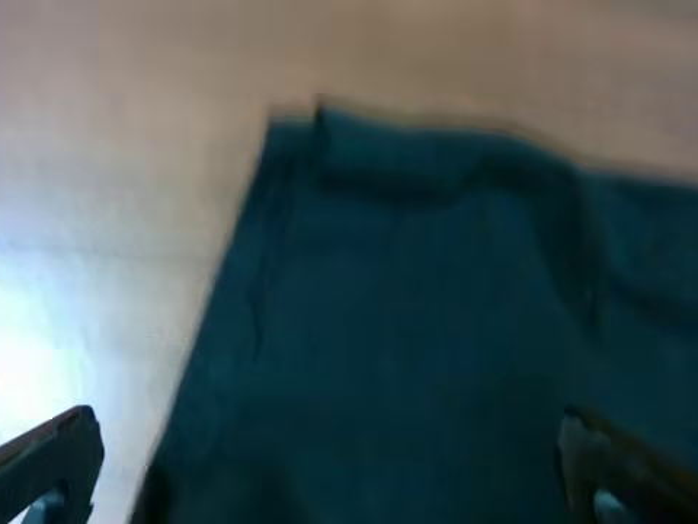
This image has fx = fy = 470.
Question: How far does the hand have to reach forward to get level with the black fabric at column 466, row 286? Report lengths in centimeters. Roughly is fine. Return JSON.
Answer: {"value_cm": 14}

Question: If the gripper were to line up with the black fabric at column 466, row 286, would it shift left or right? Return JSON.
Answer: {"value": "right"}

